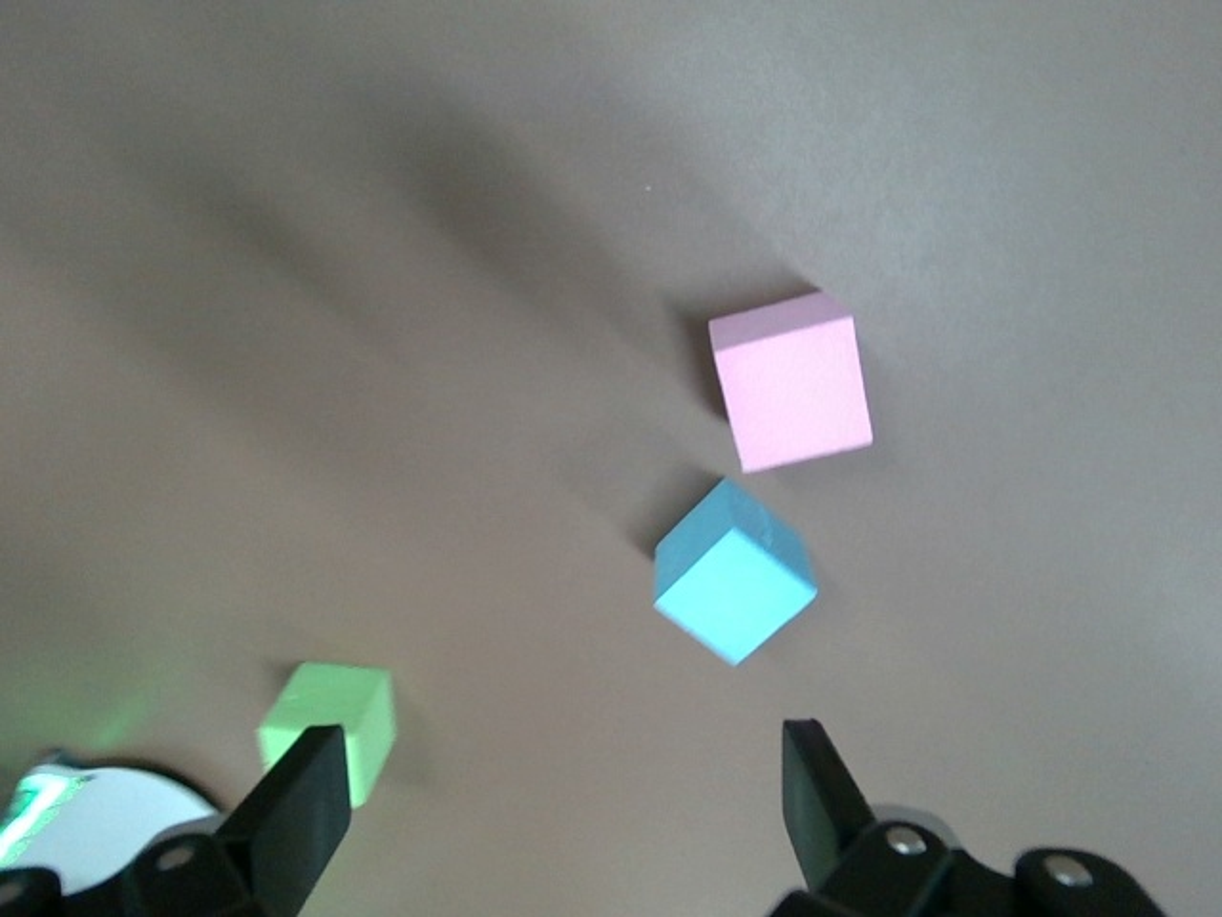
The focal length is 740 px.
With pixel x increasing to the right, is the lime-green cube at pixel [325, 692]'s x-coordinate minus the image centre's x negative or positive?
negative
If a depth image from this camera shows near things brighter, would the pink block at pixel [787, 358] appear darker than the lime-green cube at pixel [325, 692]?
no
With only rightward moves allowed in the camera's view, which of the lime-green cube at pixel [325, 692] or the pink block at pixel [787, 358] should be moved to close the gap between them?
the lime-green cube
